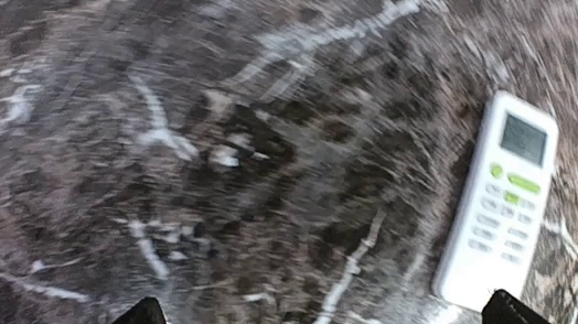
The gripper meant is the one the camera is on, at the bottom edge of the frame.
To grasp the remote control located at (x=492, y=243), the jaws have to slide right.
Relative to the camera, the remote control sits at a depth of 7.8 in.
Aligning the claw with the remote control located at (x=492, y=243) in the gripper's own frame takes 3.9 in right and 2.3 in down.
